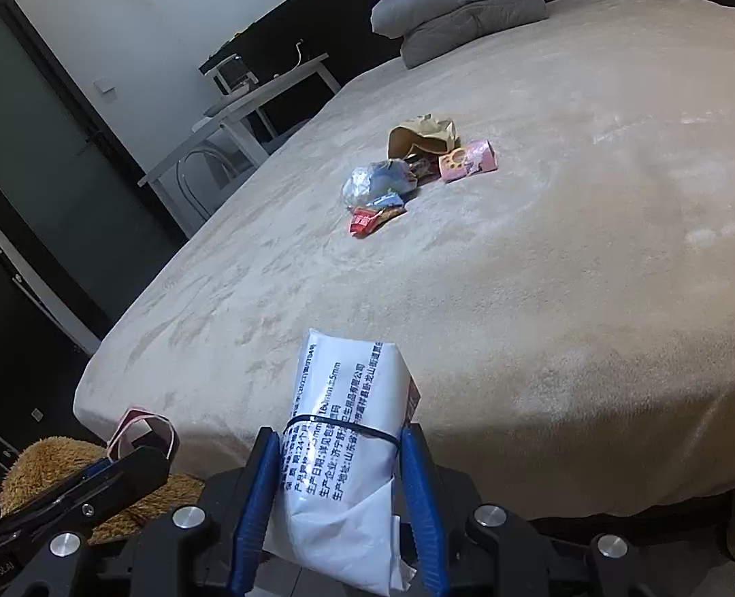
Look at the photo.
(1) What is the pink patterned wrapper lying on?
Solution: bed
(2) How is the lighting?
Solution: dim and uneven
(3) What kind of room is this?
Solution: a bedroom
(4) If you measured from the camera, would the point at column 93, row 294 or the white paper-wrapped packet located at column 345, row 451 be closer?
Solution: The white paper-wrapped packet located at column 345, row 451
